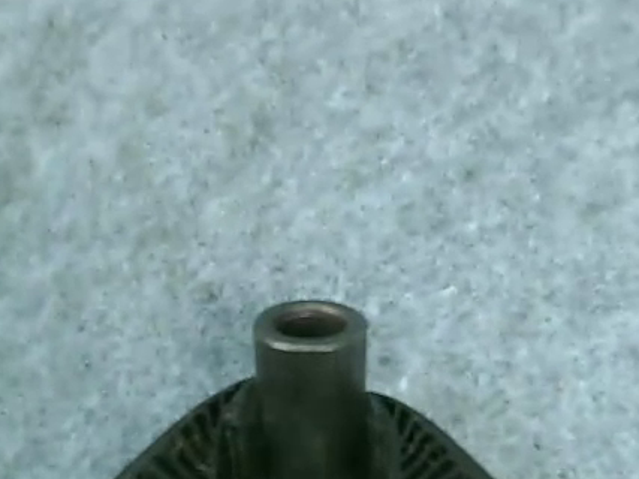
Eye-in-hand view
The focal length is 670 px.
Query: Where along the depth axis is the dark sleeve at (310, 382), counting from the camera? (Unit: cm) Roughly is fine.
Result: 10 cm
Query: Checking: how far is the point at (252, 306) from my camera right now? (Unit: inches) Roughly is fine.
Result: 6 in
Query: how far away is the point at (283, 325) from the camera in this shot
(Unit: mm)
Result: 113 mm
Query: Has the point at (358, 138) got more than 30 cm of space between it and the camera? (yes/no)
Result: no
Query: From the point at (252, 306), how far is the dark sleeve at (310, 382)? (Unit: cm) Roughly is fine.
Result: 4 cm
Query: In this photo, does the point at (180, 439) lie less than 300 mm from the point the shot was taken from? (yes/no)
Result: yes
